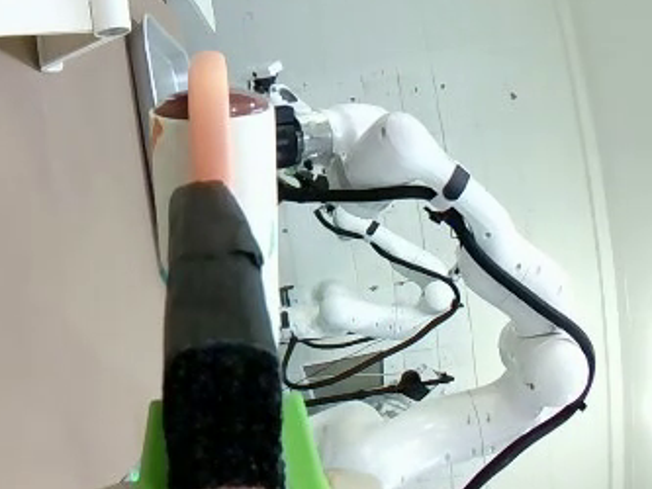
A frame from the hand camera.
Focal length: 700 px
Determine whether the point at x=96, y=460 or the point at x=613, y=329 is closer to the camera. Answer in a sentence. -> That would be the point at x=96, y=460.
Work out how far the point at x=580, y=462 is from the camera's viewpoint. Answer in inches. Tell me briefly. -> Somewhere near 166.0 inches.
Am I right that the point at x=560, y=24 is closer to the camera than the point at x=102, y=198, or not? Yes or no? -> No
